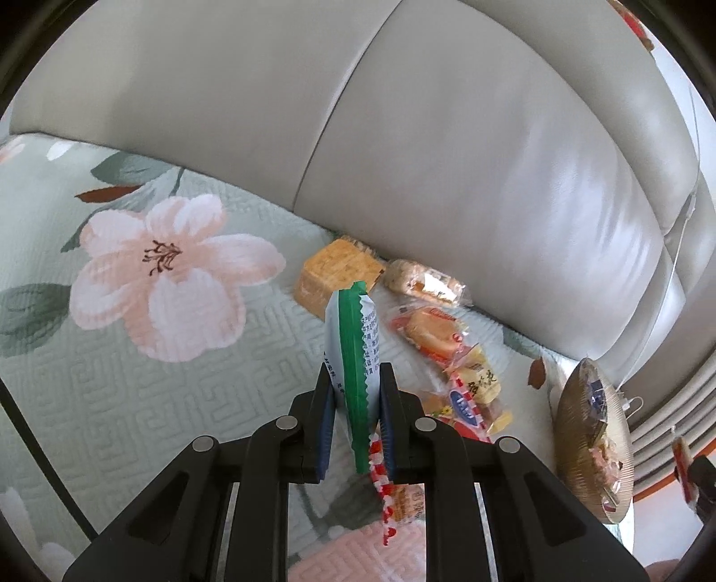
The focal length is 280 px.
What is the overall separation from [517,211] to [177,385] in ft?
1.177

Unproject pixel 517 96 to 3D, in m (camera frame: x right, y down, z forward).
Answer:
(0.170, -0.211, 0.191)

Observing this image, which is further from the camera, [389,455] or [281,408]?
[281,408]

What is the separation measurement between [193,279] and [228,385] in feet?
0.325

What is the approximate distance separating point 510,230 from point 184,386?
34.9cm

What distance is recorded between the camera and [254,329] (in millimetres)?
203

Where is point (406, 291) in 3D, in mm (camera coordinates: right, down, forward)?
(52, -8, 270)

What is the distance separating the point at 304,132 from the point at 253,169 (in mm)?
72

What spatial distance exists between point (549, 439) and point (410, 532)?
0.787ft

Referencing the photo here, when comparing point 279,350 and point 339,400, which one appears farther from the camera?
point 279,350

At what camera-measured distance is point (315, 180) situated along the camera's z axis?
0.885 feet

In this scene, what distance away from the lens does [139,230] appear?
0.676ft

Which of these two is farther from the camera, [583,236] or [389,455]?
[583,236]

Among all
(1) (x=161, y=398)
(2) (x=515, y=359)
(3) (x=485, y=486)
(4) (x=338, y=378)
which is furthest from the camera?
(2) (x=515, y=359)

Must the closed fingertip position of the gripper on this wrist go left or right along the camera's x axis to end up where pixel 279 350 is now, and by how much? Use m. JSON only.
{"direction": "left", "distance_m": 0.055}

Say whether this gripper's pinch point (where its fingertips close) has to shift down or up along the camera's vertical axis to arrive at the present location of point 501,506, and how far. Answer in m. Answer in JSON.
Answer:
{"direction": "down", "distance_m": 0.020}

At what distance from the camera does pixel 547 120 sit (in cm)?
19.9

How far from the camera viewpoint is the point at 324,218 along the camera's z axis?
304 mm

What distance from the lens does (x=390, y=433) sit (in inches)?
3.07

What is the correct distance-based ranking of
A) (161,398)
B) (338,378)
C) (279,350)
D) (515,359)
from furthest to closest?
(515,359), (279,350), (161,398), (338,378)

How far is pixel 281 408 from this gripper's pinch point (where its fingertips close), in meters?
0.073

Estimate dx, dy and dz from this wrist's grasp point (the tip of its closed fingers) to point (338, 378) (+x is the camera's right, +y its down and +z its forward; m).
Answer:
(-0.005, -0.007, -0.034)

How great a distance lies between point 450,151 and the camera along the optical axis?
0.773ft

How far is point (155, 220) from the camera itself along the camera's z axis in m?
0.223

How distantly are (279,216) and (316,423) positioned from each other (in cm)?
27.1

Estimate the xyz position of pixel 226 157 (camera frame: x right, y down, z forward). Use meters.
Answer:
(-0.143, -0.158, 0.256)

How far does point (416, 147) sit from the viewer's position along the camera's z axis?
0.779 ft
